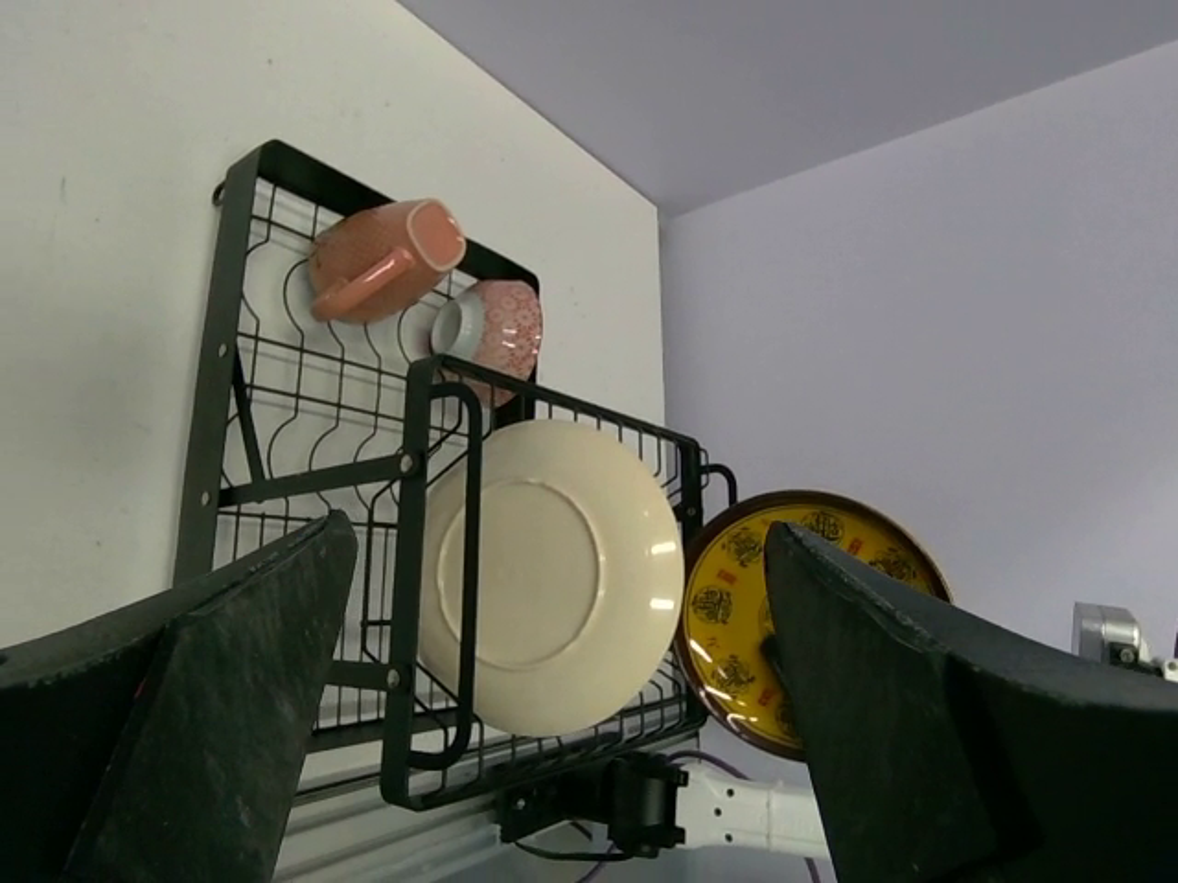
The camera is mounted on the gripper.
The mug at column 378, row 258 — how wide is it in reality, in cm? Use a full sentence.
A gripper closing on the mug at column 378, row 258 needs an opening of about 7.5 centimetres.
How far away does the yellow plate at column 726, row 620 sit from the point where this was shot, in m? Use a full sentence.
Seen from the camera, the yellow plate at column 726, row 620 lies at a depth of 0.405 metres.
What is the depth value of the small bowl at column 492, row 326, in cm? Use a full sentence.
The distance from the camera to the small bowl at column 492, row 326 is 59.6 centimetres.
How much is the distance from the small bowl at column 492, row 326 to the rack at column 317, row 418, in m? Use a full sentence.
The 3D distance between the small bowl at column 492, row 326 and the rack at column 317, row 418 comes to 0.157 metres.
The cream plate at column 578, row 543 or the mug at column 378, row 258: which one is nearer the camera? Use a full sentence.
Of the cream plate at column 578, row 543 and the mug at column 378, row 258, the one in front from the camera's view is the cream plate.
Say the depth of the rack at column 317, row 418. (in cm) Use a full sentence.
The depth of the rack at column 317, row 418 is 55.3 centimetres.
